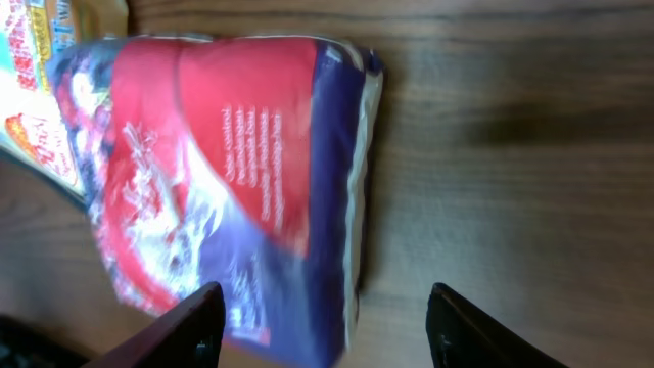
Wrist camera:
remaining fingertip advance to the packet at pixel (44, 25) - 7.7 cm.
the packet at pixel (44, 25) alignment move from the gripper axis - Left 11.5 cm / up 7.4 cm.
